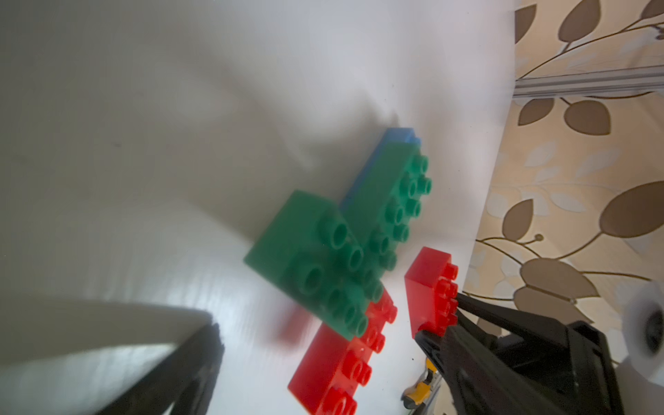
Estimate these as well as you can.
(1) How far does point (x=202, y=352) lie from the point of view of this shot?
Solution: 84 millimetres
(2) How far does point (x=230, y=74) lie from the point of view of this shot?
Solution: 81 millimetres
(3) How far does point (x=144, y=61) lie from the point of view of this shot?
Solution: 64 millimetres
